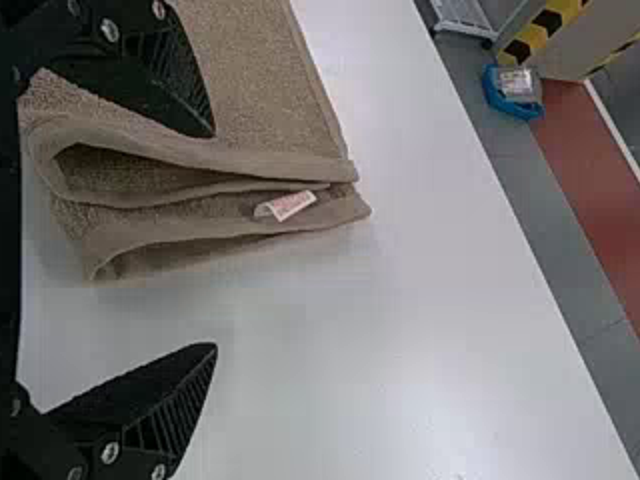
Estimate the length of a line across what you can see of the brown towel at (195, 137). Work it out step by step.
Real span ≈ 16.9 cm
Edge pixels: (52, 191), (322, 90)
Apparent span = √((322 - 52)² + (191 - 90)²) = 288 px
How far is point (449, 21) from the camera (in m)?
1.981
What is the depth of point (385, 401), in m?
0.255
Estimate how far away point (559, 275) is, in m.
1.758
